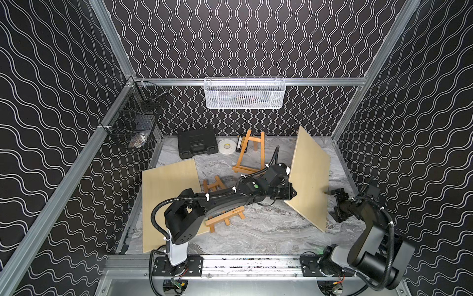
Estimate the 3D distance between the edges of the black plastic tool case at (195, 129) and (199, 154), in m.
0.202
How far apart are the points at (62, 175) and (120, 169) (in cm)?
28.7
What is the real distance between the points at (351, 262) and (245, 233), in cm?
46.7
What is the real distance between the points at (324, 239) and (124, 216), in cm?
94.9
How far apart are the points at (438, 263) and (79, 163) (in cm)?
122.1
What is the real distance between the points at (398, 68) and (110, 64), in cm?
122.8
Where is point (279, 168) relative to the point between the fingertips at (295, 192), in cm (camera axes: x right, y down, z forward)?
-10.2, -11.4, -13.9
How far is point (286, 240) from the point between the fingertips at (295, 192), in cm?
23.0
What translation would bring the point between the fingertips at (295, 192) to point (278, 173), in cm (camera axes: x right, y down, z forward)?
-11.5, -9.7, -17.4
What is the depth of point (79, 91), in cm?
62.3
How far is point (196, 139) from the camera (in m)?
1.165
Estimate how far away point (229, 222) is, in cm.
87.4
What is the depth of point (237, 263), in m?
0.780
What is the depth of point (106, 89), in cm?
77.2
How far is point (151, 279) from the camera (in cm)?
71.3
